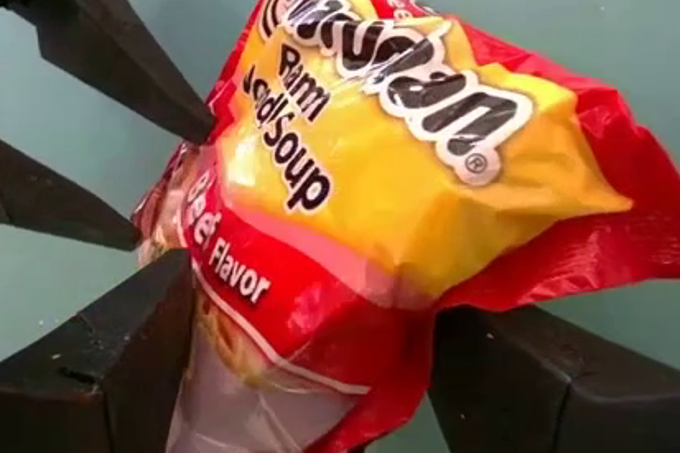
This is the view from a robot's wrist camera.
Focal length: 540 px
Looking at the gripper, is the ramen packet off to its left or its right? Right
